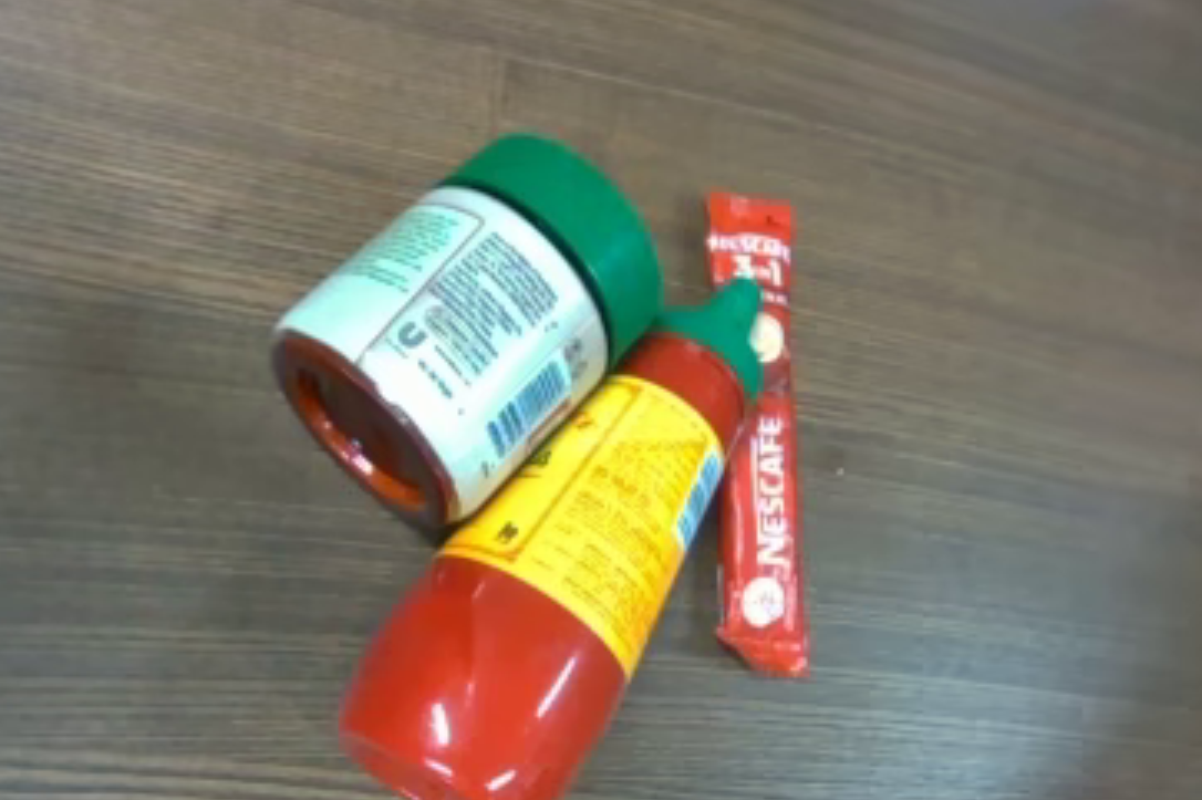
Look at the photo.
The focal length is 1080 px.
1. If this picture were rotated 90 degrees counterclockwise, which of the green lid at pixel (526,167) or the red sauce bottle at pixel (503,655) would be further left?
The green lid
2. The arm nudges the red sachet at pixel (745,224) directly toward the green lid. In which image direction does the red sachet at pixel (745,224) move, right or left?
Left
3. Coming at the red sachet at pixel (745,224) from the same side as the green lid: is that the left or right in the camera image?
Left
